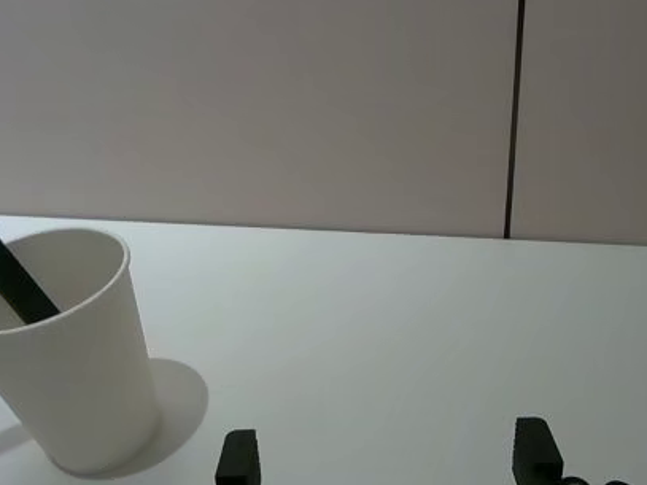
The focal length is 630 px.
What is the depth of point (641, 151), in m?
0.44
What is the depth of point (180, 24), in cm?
44.4
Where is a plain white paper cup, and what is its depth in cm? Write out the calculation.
Position in the image: (69, 371)
Edges: (4, 398), (132, 289)
Size in pixels = √((132 - 4)² + (398 - 289)²) = 168 px
Actual size ≈ 7.8 cm
Distance = focal length × actual size / size in pixels = 630 × 7.8 / 168 = 29.2 cm
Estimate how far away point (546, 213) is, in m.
0.48
